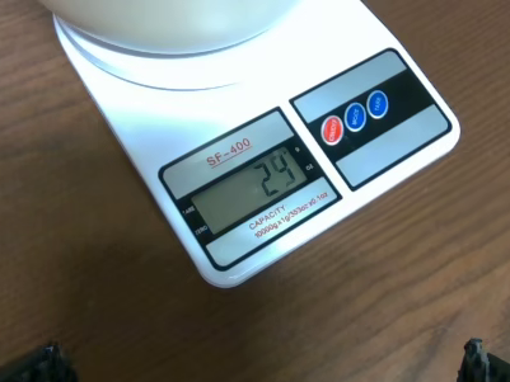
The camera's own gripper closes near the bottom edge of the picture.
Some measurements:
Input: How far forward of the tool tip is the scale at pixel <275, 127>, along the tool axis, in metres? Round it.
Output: around 0.13 metres
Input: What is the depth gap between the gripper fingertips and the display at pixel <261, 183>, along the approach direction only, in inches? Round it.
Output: around 4 inches
